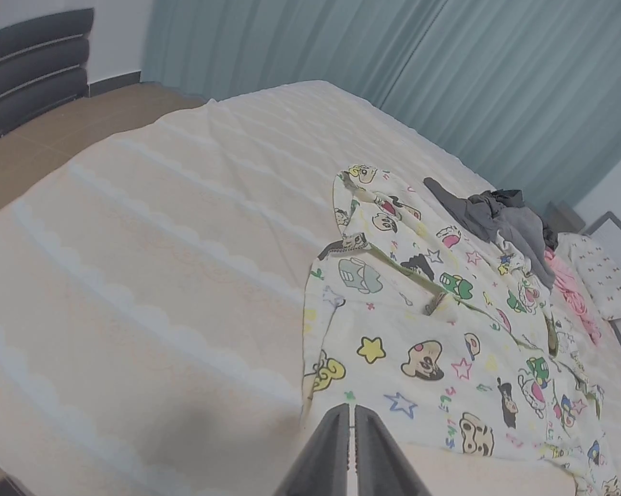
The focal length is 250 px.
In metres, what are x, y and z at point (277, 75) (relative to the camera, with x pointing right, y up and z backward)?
(-0.229, 1.057, -1.397)

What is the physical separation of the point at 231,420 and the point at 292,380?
0.045 m

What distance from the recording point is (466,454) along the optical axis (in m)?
0.132

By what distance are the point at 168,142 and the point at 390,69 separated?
4.620ft

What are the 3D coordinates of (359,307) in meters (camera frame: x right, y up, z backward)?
(0.041, -0.051, -0.203)

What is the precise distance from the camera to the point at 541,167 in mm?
1253

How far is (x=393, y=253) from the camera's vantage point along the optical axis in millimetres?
279

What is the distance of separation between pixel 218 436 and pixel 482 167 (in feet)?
6.128

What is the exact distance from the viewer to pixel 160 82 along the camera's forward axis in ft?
5.033

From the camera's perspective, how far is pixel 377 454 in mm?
56

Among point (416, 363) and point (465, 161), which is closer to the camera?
point (416, 363)

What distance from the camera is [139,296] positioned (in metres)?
0.152

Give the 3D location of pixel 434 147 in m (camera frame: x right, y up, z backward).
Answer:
(0.557, 0.487, -1.042)

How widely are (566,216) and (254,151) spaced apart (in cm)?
213.8

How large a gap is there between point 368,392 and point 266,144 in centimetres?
36.8

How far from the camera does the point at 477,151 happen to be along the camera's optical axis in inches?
52.96

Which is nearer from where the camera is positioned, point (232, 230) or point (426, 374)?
point (426, 374)

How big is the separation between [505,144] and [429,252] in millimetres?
1589

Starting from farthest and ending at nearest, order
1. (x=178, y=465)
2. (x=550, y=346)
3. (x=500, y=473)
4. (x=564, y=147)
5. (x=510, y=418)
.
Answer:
(x=564, y=147), (x=550, y=346), (x=510, y=418), (x=500, y=473), (x=178, y=465)

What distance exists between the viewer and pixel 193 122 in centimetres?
36.3

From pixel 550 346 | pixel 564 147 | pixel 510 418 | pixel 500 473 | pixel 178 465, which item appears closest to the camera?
pixel 178 465

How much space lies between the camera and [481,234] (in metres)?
0.474

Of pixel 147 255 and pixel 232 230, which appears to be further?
pixel 232 230
